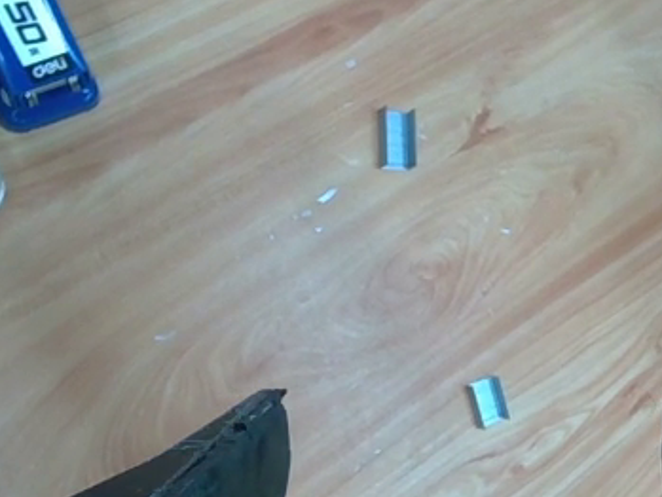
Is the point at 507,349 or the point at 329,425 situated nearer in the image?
the point at 329,425

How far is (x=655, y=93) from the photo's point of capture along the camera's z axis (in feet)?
1.243

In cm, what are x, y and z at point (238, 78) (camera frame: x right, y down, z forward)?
(-3.2, -6.2, 31.9)

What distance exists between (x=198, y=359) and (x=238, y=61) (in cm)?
11.1

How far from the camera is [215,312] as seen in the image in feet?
1.001

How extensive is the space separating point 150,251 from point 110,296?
20 millimetres

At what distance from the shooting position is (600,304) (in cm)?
35.6

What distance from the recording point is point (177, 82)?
312mm

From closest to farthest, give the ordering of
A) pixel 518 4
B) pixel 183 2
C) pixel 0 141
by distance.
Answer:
1. pixel 0 141
2. pixel 183 2
3. pixel 518 4

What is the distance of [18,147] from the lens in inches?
11.57

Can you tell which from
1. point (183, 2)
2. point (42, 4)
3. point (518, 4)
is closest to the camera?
point (42, 4)

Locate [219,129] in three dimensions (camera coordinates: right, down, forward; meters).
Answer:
(-0.039, -0.043, 0.314)

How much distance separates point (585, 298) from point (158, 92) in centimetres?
19.4

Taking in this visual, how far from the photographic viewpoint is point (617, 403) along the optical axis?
1.153ft

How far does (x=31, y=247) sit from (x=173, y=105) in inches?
2.71

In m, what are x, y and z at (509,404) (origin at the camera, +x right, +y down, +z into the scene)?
(0.075, 0.066, 0.336)

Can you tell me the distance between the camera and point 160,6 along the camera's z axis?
314 mm

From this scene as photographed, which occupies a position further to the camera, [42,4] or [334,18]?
[334,18]

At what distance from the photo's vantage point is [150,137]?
12.07 inches

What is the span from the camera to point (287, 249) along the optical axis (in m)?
0.316

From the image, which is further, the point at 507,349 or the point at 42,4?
the point at 507,349

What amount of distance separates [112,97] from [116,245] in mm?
51

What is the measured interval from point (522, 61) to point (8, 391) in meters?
0.239
